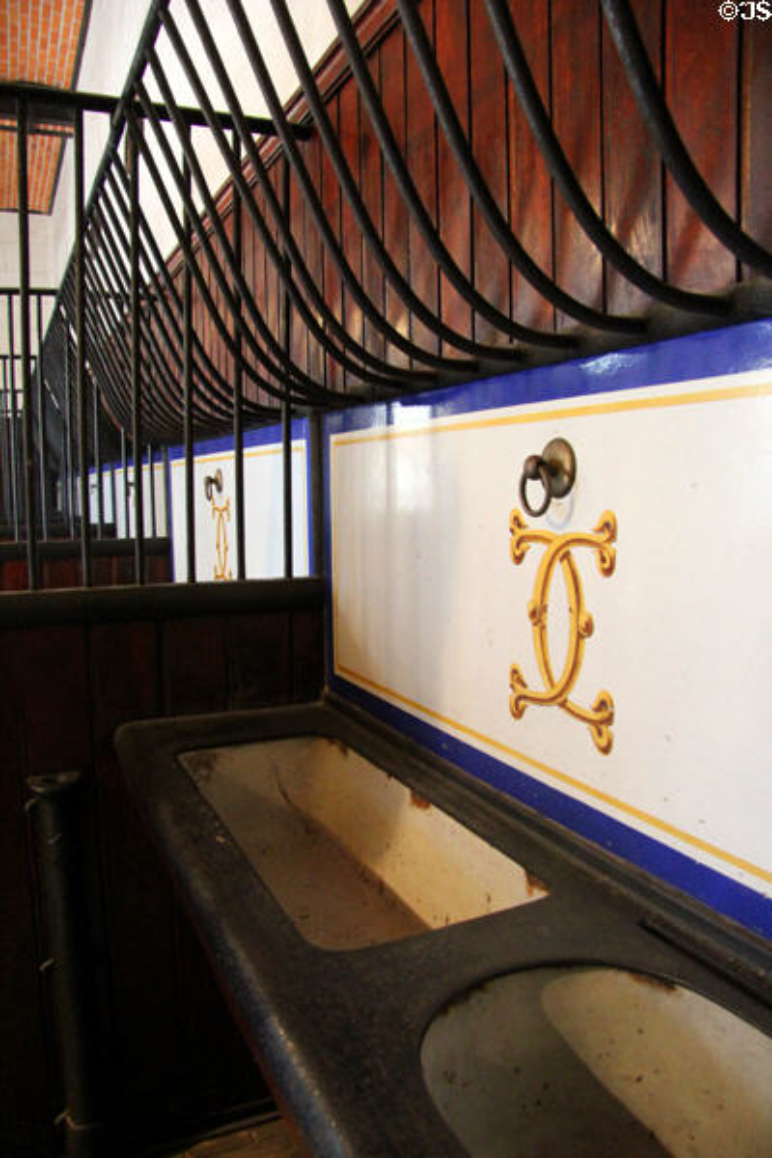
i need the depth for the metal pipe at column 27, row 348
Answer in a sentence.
The distance between the lens and the metal pipe at column 27, row 348 is 206 centimetres.
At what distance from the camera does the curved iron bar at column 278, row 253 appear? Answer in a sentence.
The range from the camera to the curved iron bar at column 278, row 253 is 185 centimetres.
